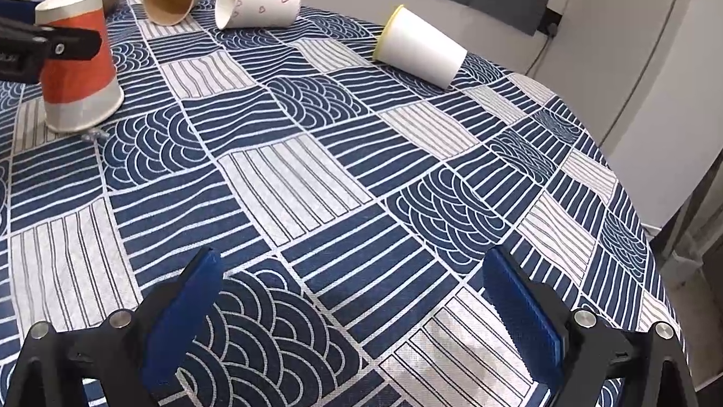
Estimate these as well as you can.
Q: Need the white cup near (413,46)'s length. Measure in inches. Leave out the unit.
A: 3.6
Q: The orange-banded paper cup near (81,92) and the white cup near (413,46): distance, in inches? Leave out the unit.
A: 12.1
